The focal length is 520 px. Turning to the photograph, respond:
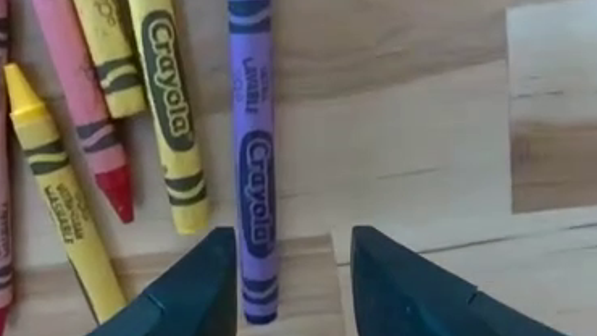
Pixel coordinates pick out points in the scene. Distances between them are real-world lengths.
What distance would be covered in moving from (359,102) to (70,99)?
0.062m

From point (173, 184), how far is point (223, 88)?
0.078 feet

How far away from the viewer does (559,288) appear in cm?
12.5

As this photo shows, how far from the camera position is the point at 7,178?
0.387 feet

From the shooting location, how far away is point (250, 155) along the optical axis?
11.3 cm

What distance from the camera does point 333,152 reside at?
0.380ft

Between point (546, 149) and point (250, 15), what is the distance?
67 millimetres

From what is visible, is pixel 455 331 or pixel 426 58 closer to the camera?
pixel 455 331

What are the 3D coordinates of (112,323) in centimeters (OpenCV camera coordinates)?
(-2.3, 2.0, 6.4)

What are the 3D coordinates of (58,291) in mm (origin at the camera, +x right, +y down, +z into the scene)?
(-63, 32, 132)

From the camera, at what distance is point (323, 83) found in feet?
0.363

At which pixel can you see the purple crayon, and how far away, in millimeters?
(250,142), 112 millimeters

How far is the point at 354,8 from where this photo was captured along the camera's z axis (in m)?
0.105

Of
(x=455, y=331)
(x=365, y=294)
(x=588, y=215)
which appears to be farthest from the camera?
(x=588, y=215)

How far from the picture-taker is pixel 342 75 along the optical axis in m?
0.110

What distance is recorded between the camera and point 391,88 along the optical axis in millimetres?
110

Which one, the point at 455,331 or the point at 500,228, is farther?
the point at 500,228

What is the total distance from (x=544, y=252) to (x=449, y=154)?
32 mm
